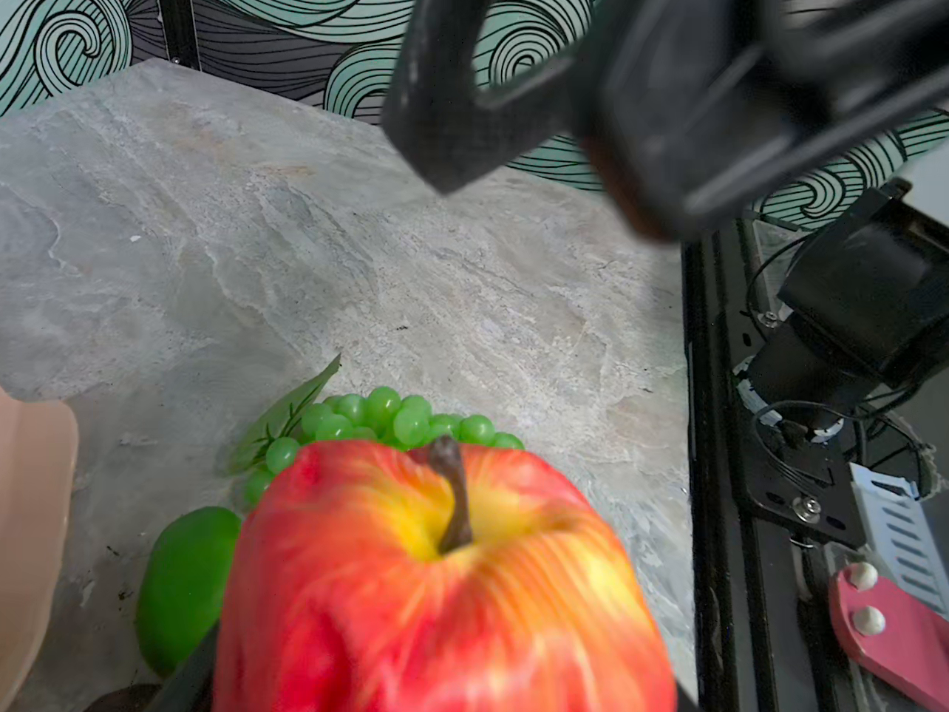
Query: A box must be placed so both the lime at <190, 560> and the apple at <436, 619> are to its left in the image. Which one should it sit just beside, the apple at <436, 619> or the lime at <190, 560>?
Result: the apple
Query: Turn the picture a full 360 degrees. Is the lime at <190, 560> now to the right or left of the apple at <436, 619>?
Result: left
